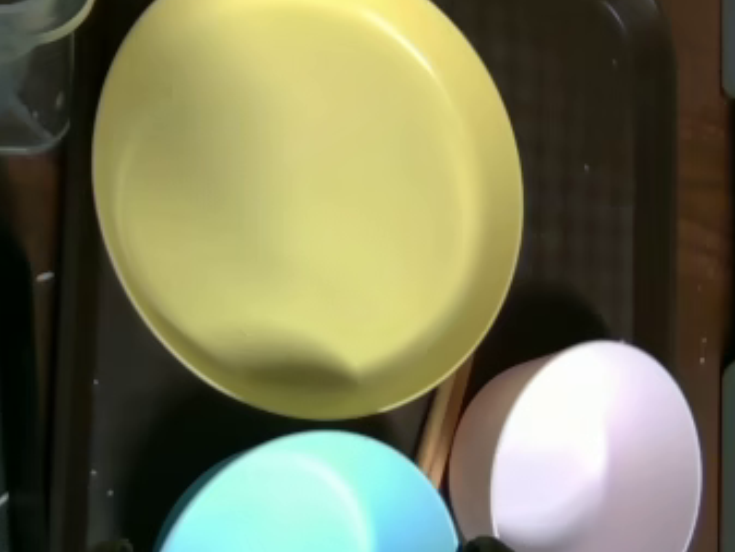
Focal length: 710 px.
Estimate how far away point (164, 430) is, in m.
0.268
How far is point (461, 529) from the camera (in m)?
0.311
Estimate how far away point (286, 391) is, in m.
0.280
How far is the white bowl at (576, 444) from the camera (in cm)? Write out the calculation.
True size: about 11.3 cm
Opposite edges: (477, 396), (691, 530)
Size in the image = sqrt((691 - 477)^2 + (530 - 396)^2) = 252 px
Depth = focal length * true size / size in the image = 710 * 11.3 / 252 = 31.8 cm
